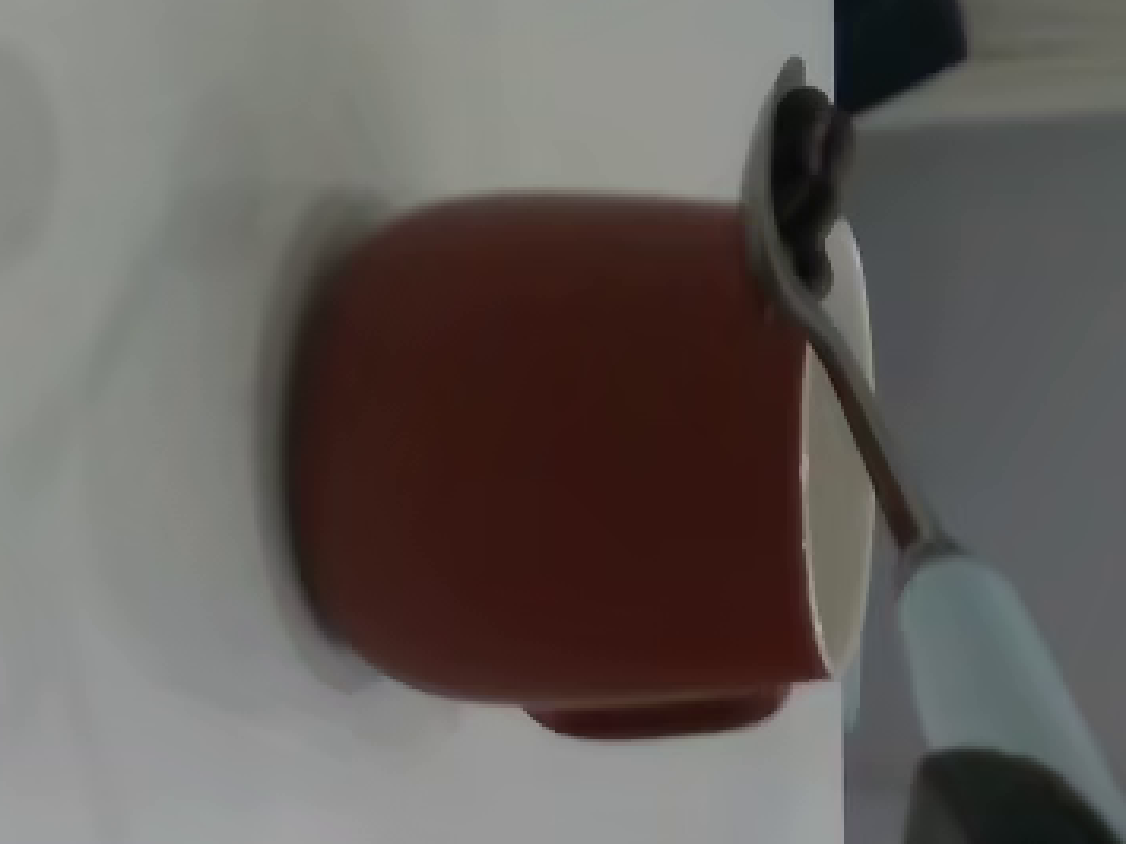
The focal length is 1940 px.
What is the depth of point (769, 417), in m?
0.294
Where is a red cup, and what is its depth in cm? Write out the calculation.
Position in the image: (559, 448)
Edges: (286, 478), (805, 451)
Apparent span = √((805 - 286)² + (478 - 451)²) = 520 px
Actual span ≈ 8.7 cm
Distance = focal length × actual span / apparent span = 1940 × 8.7 / 520 = 32.5 cm
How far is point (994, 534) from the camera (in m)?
1.493
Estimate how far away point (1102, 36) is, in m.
1.395
